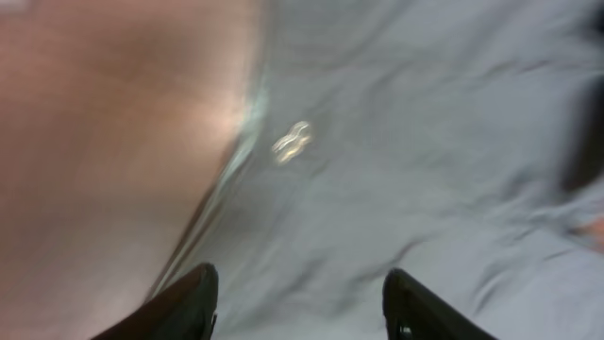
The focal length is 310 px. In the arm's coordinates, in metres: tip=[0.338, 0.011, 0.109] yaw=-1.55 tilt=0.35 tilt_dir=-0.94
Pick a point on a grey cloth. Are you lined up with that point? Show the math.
Grey cloth: at (435, 86)
Going straight down, the gripper lands at: (250, 178)
Gap right in the picture ≈ 0.137 m
Gap up in the picture ≈ 0.060 m
Picture right, in the arm's axes = (cos(yaw), sin(yaw)) = (cos(-1.55), sin(-1.55)) = (0.021, -1.000)
Picture up, in the arm's axes = (-sin(yaw), cos(yaw)) = (1.000, 0.021)
Move = gap right × picture right + gap up × picture up = 0.137 × (0.021, -1.000) + 0.060 × (1.000, 0.021) = (0.063, -0.136) m
New position = tip + move = (0.338, 0.011) + (0.063, -0.136) = (0.401, -0.125) m
Length of the move = √(0.063² + (-0.136)²) = 0.150 m
Lined up (within 0.02 m)? 0.150 ≥ 0.02, so no
